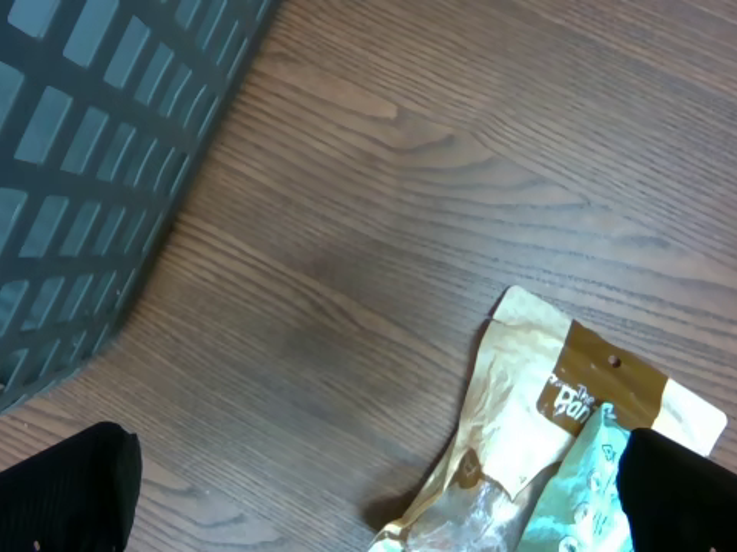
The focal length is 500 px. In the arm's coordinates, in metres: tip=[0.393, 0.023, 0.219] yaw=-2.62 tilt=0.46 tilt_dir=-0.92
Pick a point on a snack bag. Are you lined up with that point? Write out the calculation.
Snack bag: pixel (551, 430)
Spot straight below the gripper: (392, 331)
Error right in the picture ≈ 0.091 m
Error up in the picture ≈ -0.051 m
Picture right, in the arm's axes = (cos(yaw), sin(yaw)) = (cos(-2.62), sin(-2.62)) = (-0.867, -0.498)
Picture up, in the arm's axes = (-sin(yaw), cos(yaw)) = (0.498, -0.867)
Move = error right * picture right + error up * picture up = 0.091 * (-0.867, -0.498) + (-0.051) * (0.498, -0.867) = (-0.104, -0.001) m
Goal = tip + move = (0.393, 0.023) + (-0.104, -0.001) = (0.289, 0.022) m
Length of the move = sqrt((-0.104)^2 + (-0.001)^2) = 0.104 m
Lined up (within 0.02 m)? 0.104 >= 0.02, so no
